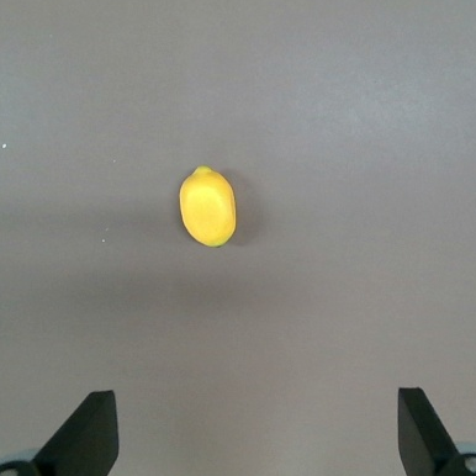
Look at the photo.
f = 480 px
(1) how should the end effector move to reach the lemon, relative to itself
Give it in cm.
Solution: Left 7.4 centimeters, up 3.7 centimeters, forward 36.0 centimeters
